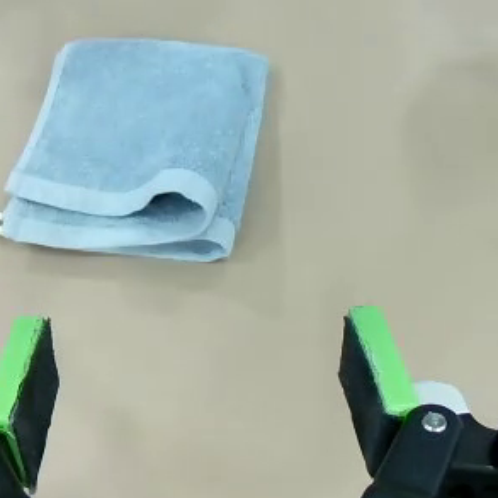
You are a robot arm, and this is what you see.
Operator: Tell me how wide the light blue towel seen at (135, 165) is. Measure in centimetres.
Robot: It's about 16.9cm across.
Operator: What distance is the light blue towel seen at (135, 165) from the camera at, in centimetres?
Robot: Its depth is about 44.4cm.
